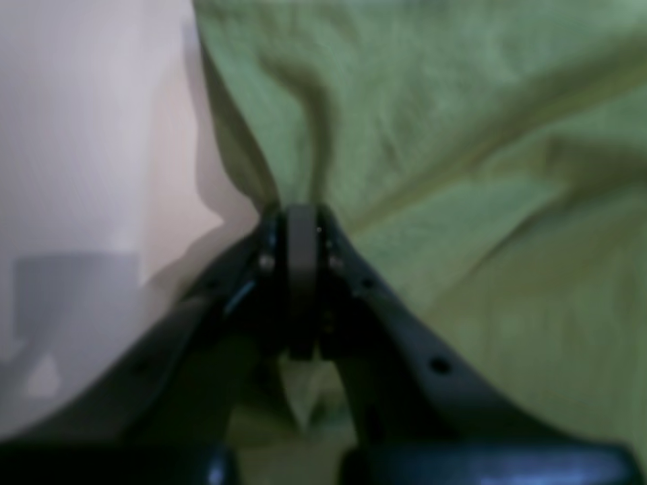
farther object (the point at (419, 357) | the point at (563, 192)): The point at (563, 192).
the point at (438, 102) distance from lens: 5.9 inches.
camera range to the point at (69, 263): 5.3 inches.
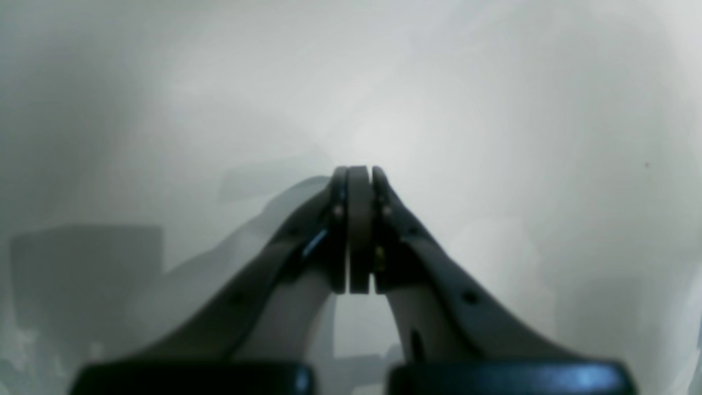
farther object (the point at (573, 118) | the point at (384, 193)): The point at (573, 118).
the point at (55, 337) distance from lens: 4.3 inches.
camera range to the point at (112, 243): 4.4 inches.
